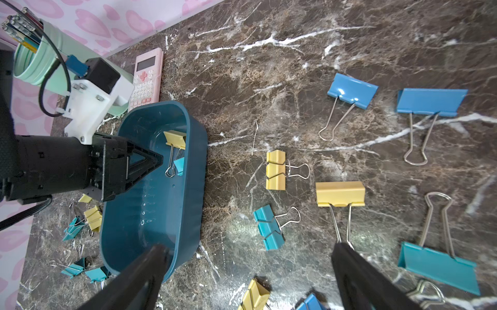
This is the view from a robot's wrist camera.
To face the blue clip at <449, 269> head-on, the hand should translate 19.1cm right and 7.5cm down.
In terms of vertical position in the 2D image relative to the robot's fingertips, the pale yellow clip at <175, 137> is further up.
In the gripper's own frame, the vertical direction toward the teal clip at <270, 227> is down.
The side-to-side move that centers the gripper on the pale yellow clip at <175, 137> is 13.2cm left.
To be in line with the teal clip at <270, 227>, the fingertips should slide 2.9cm right.
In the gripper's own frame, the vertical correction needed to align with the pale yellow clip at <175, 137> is 2.7cm down.
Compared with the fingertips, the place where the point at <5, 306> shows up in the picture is lower.
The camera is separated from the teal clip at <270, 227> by 22.5cm.
